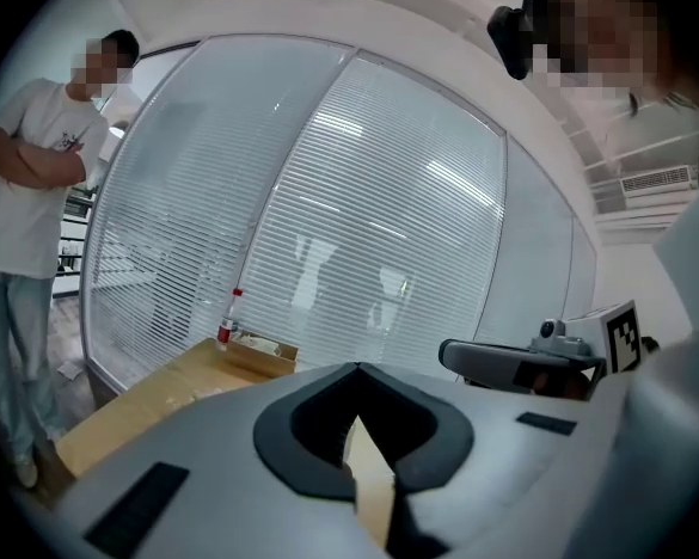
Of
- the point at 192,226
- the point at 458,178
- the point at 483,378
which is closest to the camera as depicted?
the point at 483,378

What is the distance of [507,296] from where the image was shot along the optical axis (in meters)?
0.744

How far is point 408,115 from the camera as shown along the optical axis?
26.52 inches

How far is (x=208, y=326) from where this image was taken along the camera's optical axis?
0.588 m

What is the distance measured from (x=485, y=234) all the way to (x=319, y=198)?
2.650ft

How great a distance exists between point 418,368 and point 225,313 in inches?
31.99

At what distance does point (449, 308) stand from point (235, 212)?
3.170ft

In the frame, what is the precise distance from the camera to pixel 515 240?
2.438 feet

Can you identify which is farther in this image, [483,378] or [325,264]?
[325,264]

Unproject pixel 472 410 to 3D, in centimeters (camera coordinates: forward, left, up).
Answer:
(5.0, -4.6, -5.0)

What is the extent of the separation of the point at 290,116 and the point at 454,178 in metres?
0.799

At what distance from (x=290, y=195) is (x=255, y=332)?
53.3cm

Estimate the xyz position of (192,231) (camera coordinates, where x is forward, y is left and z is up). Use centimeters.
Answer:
(56.8, 61.1, 18.5)

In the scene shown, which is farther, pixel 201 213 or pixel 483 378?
pixel 201 213

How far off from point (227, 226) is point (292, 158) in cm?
36.1

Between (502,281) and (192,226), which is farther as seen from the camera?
(502,281)

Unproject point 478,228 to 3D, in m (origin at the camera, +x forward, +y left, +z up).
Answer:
(0.746, -0.631, 0.250)

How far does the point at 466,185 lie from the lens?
72.8cm

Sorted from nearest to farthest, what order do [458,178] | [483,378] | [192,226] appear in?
1. [483,378]
2. [192,226]
3. [458,178]

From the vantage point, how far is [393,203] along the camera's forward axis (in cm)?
68.2

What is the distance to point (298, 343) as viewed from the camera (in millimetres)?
651

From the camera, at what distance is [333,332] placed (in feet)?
2.198

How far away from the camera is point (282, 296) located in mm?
638
